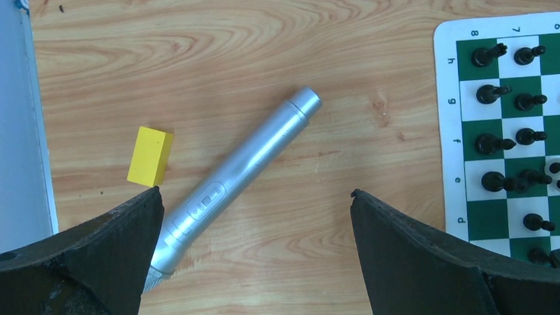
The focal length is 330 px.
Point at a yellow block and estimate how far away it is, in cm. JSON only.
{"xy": [153, 142], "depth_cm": 29.0}
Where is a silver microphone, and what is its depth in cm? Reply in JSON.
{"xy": [221, 188], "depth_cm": 28.1}
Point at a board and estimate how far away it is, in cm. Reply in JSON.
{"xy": [483, 213], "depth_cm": 30.3}
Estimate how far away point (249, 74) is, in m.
0.310
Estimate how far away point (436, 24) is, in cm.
30.2
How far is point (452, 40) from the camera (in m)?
0.301
